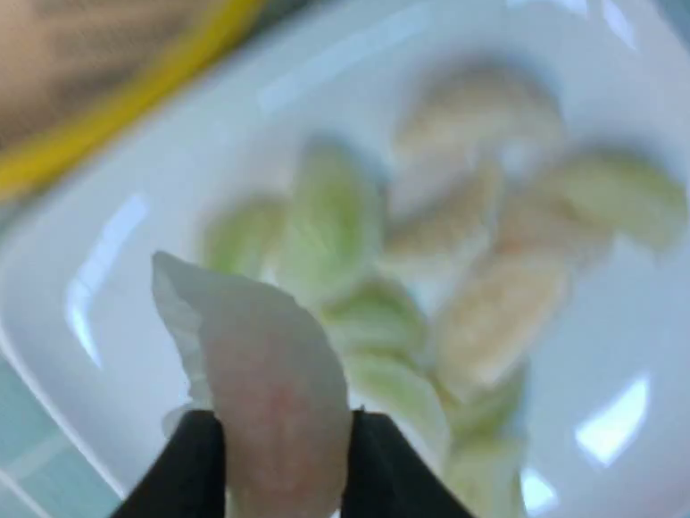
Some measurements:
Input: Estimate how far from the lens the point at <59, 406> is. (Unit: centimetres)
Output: That's 27.3 cm.
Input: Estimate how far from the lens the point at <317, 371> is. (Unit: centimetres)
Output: That's 12.6 cm.
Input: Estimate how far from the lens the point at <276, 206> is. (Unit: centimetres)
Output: That's 27.4 cm.
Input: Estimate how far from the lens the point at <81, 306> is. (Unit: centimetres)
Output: That's 26.4 cm.
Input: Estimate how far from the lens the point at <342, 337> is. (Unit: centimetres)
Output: That's 27.1 cm.
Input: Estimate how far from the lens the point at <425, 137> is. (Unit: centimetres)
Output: That's 28.7 cm.
